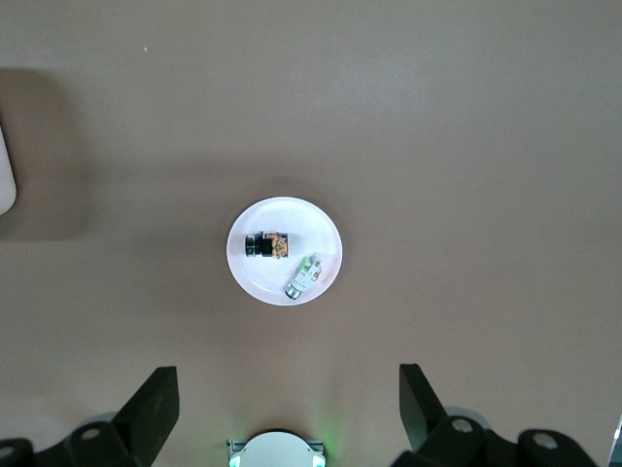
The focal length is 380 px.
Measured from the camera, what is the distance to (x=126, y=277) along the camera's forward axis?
24.77 inches

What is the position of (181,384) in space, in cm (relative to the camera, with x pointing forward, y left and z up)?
(69.3, 24.5, -27.8)

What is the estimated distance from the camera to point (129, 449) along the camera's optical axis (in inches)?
4.39

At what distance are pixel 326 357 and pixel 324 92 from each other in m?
0.449

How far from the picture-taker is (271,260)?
0.619 metres

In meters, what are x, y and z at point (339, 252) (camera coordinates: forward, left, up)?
(0.609, -0.043, -0.028)

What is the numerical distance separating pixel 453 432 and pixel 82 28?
649 mm

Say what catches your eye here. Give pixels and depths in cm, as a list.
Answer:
- orange switch [265,245]: 58.8 cm

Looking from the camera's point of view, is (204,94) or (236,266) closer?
(204,94)

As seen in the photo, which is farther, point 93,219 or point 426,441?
point 93,219

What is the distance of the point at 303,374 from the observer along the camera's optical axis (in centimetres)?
69.1

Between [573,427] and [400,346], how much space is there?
40.4 cm

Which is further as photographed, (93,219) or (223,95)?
(93,219)

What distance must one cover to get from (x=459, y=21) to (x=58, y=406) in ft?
3.097

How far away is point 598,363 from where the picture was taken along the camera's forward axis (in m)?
0.693

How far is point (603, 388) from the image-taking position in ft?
2.329

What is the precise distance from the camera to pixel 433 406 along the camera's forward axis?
0.116 m

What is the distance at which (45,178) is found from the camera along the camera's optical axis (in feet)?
1.897
